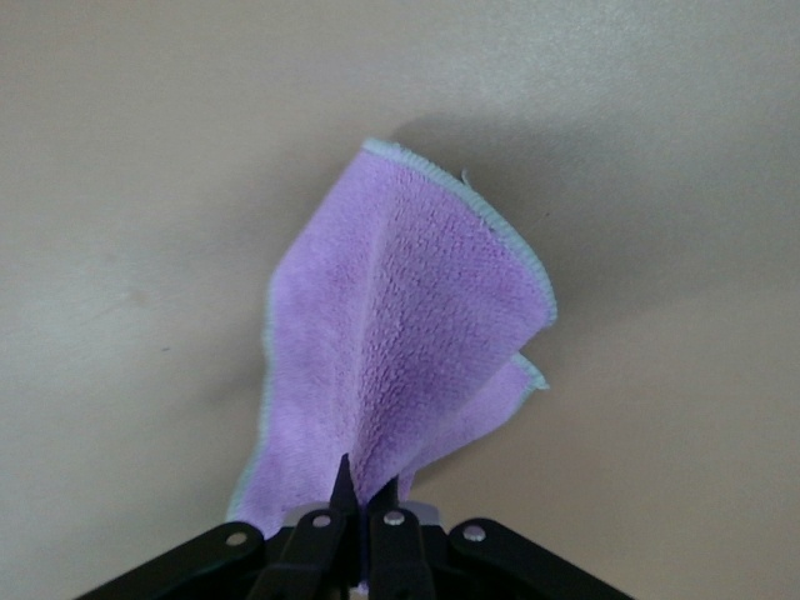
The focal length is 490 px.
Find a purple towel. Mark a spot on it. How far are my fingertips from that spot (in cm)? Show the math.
Where the fingertips would meet: at (371, 478), depth ≈ 16.4 cm
Purple towel: at (409, 296), depth ≈ 15.5 cm
Forward = object depth − fingertip depth = 15.5 − 16.4 = -0.9 cm
Right of the fingertips ≈ 1.3 cm
Down from the fingertips ≈ -6.1 cm
Straight-line distance = √(forward² + right² + down²) = √((-0.9)² + 1.3² + (-6.1)²) = 6.3 cm
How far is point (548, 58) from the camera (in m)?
0.188
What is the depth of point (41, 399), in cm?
27.2
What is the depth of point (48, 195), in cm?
23.1
